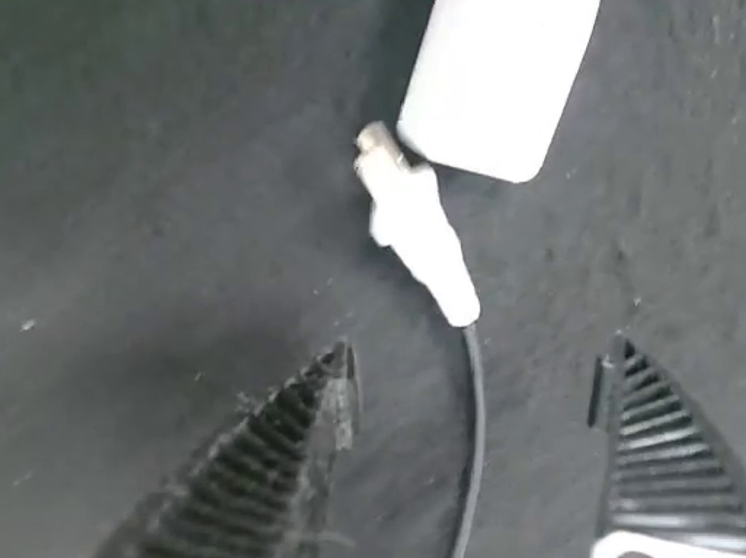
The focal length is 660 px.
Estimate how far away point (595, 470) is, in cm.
24.4
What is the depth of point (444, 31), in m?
0.139
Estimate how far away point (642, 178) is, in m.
0.192
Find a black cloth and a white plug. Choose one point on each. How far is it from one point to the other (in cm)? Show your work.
Black cloth: at (169, 90), depth ≈ 13.1 cm
White plug: at (407, 217), depth ≈ 15.5 cm
Difference across the image ≈ 5.2 cm
Depth difference = 15.5 − 13.1 = 2.4 cm
Straight-line distance = √(difference across the image² + depth difference²) = √(5.2² + 2.4²) = 5.7 cm
